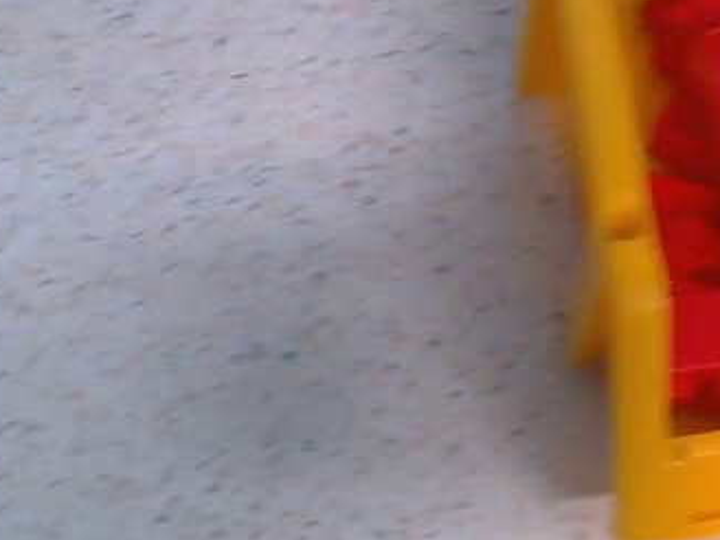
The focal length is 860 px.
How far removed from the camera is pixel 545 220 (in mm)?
254

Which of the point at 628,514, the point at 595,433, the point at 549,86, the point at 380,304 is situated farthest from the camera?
the point at 549,86

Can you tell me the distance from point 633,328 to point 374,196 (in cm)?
11.9

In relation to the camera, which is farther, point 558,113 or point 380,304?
point 558,113

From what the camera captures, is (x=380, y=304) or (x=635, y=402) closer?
(x=635, y=402)

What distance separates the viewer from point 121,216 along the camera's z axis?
0.271 meters

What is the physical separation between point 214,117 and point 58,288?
74mm

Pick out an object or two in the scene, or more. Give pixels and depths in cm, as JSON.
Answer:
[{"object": "yellow bin wall", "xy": [642, 378], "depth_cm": 16.4}]

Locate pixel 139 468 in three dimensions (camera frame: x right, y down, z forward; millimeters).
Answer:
(-61, 55, 235)

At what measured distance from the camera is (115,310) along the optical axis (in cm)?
25.7

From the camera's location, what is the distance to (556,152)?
264 mm

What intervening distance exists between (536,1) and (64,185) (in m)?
0.156

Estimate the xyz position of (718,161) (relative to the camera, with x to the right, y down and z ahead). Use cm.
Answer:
(9.4, -2.8, 22.1)

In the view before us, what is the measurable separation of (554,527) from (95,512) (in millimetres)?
123

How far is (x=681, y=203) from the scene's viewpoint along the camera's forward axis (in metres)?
0.222

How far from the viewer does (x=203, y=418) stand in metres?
0.239

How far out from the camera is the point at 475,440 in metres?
0.228

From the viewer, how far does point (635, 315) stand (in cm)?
15.8
